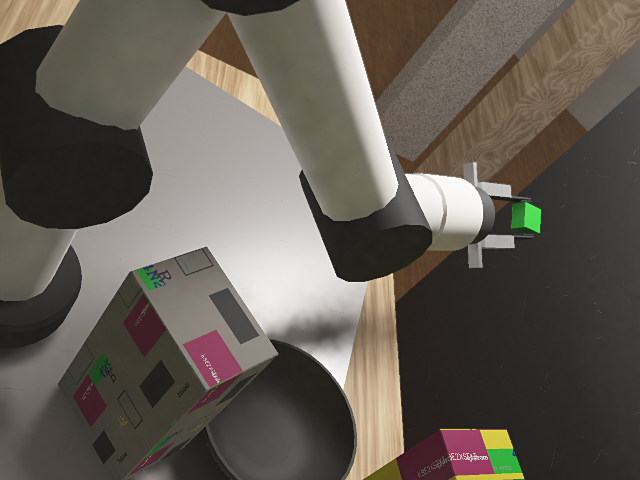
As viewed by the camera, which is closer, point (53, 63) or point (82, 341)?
point (53, 63)

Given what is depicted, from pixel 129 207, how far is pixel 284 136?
45.8 centimetres

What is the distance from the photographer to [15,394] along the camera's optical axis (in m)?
0.581

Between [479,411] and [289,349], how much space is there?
0.460 meters

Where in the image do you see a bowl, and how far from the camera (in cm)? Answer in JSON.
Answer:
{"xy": [286, 424], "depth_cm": 69.1}

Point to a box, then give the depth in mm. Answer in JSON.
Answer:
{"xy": [163, 361], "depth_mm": 493}

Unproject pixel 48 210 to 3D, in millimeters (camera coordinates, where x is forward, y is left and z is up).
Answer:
(481, 174, 19)

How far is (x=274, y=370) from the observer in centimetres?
70.4

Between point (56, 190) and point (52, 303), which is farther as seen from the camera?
point (52, 303)

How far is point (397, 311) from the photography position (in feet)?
4.449

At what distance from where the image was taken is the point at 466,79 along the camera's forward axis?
8.333ft

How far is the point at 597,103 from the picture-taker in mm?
3777

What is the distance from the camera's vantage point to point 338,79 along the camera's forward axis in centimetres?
47.8

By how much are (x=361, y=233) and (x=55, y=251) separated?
0.235 m

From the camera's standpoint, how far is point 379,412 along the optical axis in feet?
2.513

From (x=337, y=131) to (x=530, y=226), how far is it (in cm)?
40.9

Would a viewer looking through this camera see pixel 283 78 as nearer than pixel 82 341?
Yes

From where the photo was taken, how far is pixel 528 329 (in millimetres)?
1027

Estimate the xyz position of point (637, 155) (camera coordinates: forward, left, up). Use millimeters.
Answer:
(961, -405, 108)
